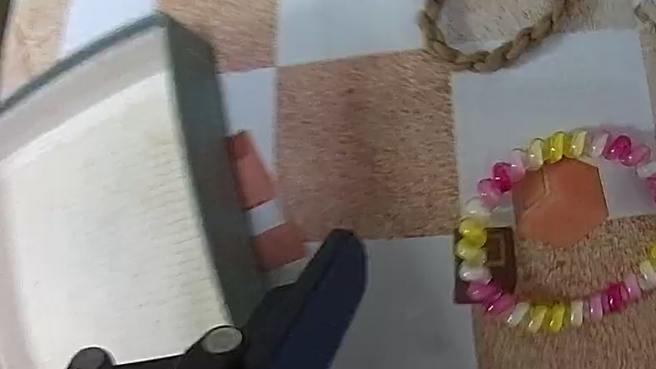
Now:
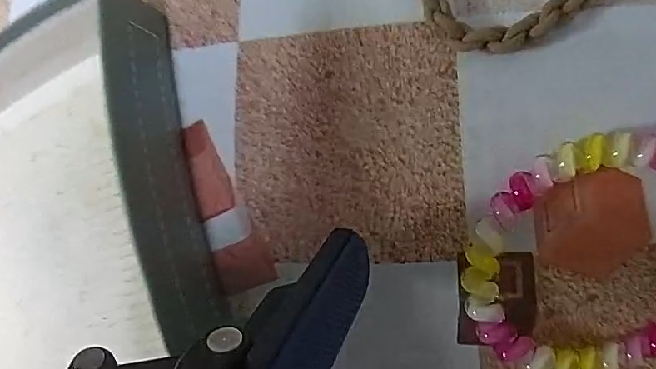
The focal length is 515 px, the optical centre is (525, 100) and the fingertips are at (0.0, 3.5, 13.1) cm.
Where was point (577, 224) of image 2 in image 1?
[547, 204]
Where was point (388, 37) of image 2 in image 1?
[397, 62]
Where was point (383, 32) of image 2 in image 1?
[393, 57]
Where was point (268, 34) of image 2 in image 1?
[301, 61]
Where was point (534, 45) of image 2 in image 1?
[510, 65]
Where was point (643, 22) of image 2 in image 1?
[596, 44]
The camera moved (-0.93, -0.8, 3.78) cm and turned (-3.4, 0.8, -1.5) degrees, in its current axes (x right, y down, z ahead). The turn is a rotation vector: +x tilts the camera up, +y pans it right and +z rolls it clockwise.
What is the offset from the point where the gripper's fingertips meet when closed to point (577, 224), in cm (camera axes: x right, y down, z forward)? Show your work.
Match in image 1: (547, 204)
Lens distortion: small
With the camera's turn undone = (547, 204) rotated by (3.4, -0.8, 1.5) degrees = (537, 173)
Disparity in y = 173 − 224 = -51 px
Pixels from centre = 173 − 100 = 73 px
Depth = (focal length × move down − pixels from centre × move ahead) ÷ disparity = (515 × (-0.8) − 73 × 3.78) ÷ (-51) = (-412 − 275.94) ÷ (-51) = -687.94 ÷ (-51) = 13.5 cm
Right of the camera = (x − centre x) × depth ÷ focal length = (577 − 525) × 13.5 ÷ 515 = 1.4 cm
Down from the camera = (y − centre y) × depth ÷ focal length = (224 − 100) × 13.5 ÷ 515 = 3.3 cm
From the fingertips = (right, down, depth) − fingertips = (1.4, 3.3, 13.5) − (0.0, 3.5, 13.1) = (1.4, -0.2, 0.4) cm
Is that point where the fingertips would close? yes
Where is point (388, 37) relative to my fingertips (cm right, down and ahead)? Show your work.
Match in image 1: (397, 62)
Lens distortion: small
With the camera's turn undone = (397, 62) rotated by (3.4, -0.8, 1.5) degrees = (390, 27)
Disparity in y = 27 − 37 = -10 px
Pixels from centre = 27 − 100 = -73 px
Depth = (focal length × move down − pixels from centre × move ahead) ÷ disparity = (515 × (-0.8) − (-73) × 3.78) ÷ (-10) = (-412 − (-275.94)) ÷ (-10) = -136.06 ÷ (-10) = 13.6 cm
Right of the camera = (x − centre x) × depth ÷ focal length = (388 − 525) × 13.6 ÷ 515 = -3.6 cm
Down from the camera = (y − centre y) × depth ÷ focal length = (37 − 100) × 13.6 ÷ 515 = -1.7 cm
From the fingertips = (right, down, depth) − fingertips = (-3.6, -1.7, 13.6) − (0.0, 3.5, 13.1) = (-3.6, -5.2, 0.5) cm
Is that point where the fingertips would close? no
